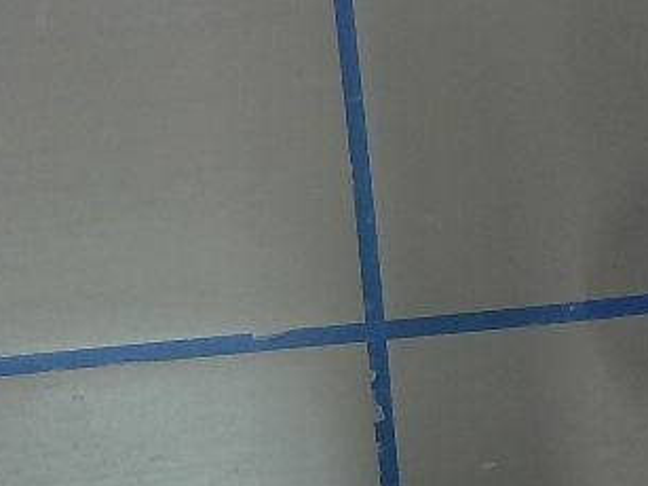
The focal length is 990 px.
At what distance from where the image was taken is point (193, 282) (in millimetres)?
501

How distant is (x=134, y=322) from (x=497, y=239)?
0.19m

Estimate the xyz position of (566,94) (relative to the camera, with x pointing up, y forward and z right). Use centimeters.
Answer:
(7.4, 50.4, 12.1)

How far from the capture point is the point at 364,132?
1.646ft

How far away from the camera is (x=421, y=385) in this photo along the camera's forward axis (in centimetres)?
50.4

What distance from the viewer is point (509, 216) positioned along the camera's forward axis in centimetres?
50.4

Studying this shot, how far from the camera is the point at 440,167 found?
0.50 m

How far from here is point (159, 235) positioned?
1.640ft

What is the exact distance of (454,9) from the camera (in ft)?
1.65

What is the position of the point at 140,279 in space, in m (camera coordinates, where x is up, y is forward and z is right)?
(-0.019, 0.500, -0.094)

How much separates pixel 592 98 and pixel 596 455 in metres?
0.18

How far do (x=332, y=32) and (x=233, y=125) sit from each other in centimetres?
6.8

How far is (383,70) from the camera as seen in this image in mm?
501

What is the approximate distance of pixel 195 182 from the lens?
0.50 m

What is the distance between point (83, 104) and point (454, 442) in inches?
10.05

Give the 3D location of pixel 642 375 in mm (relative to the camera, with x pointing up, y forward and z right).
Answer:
(-67, 507, 161)

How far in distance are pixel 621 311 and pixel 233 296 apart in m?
0.20

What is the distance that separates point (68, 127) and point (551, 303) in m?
0.26
